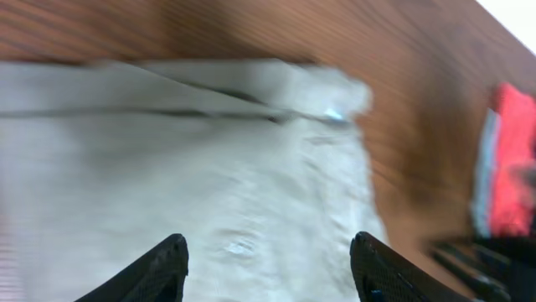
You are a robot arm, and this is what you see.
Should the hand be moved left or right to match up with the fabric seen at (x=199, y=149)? left
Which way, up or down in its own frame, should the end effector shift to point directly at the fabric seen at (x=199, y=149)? down
